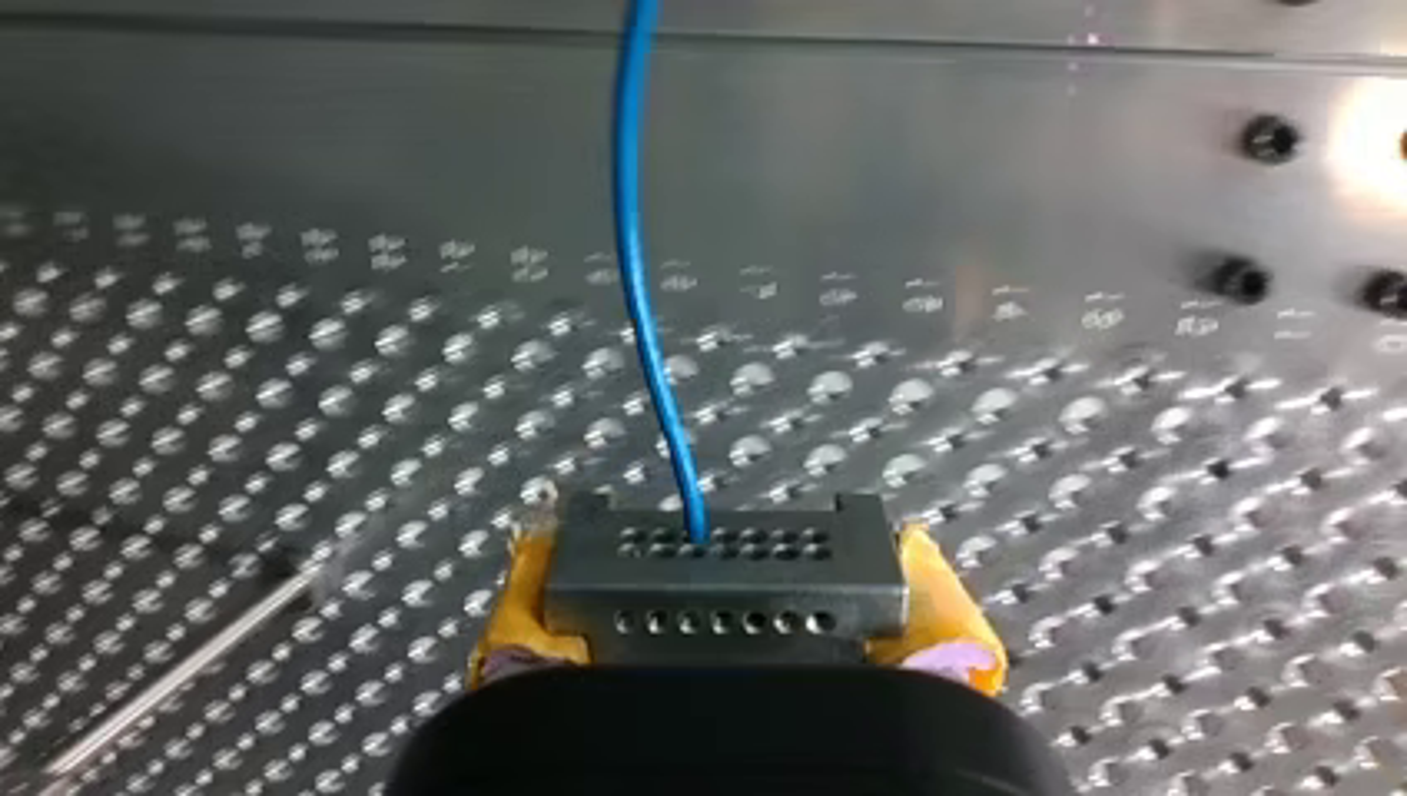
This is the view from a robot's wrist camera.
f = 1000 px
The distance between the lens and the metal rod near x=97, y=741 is 23.4 cm.
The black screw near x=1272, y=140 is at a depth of 20.8 cm.
